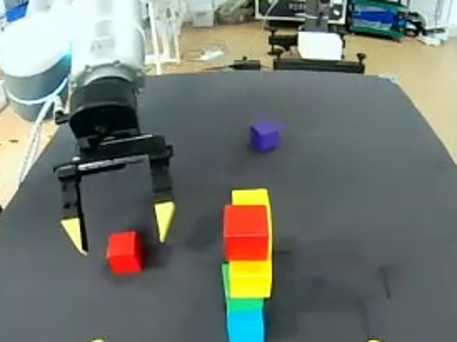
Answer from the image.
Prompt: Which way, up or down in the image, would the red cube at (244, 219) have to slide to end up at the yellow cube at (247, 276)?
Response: down

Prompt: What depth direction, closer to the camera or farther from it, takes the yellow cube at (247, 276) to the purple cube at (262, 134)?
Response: farther

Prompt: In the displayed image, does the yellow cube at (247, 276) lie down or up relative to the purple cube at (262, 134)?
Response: down

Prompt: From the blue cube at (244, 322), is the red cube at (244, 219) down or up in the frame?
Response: up

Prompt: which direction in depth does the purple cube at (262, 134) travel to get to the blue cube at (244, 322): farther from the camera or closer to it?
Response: closer

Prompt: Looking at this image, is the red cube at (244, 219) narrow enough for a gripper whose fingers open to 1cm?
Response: no

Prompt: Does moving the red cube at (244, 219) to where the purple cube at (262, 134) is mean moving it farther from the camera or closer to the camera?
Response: farther

